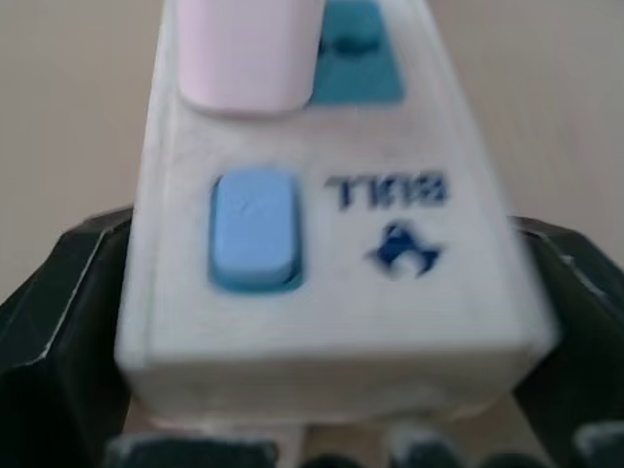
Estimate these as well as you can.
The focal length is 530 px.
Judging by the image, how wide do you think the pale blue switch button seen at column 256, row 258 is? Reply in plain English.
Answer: About 12 mm across.
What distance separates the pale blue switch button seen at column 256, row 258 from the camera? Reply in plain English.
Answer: Estimated at 69 mm.
